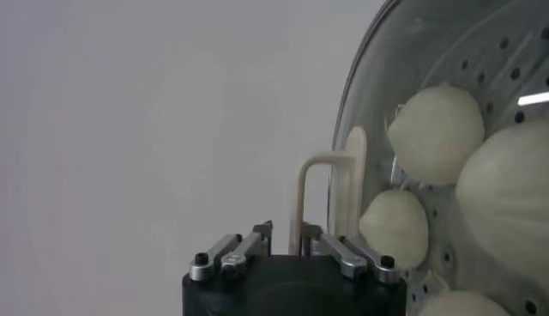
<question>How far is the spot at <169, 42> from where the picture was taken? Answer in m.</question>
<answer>Roughly 0.505 meters</answer>
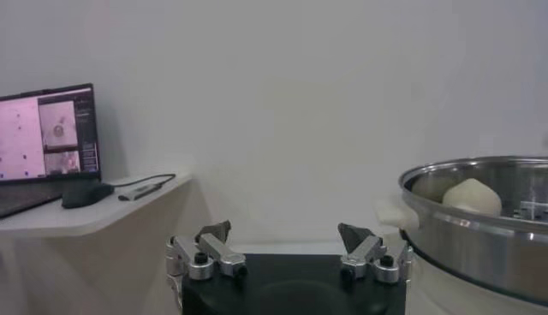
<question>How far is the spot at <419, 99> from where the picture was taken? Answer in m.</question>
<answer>Roughly 0.635 meters</answer>
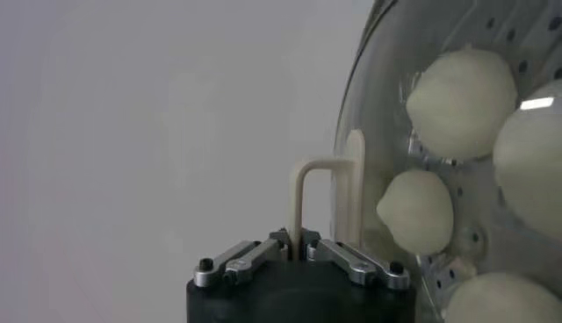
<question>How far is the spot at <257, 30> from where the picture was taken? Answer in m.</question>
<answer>Roughly 0.484 meters</answer>
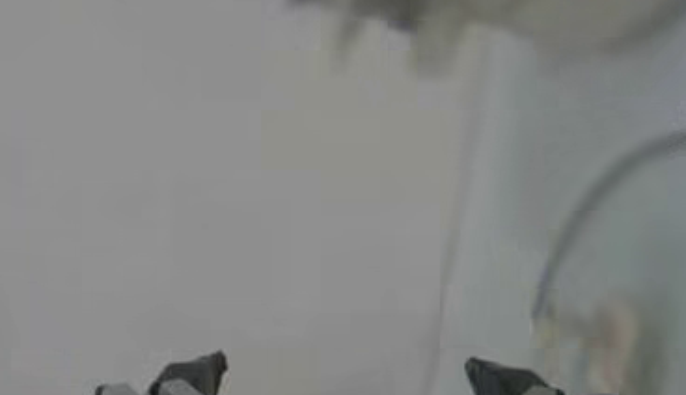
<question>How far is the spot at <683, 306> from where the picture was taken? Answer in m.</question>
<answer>Roughly 0.327 meters</answer>
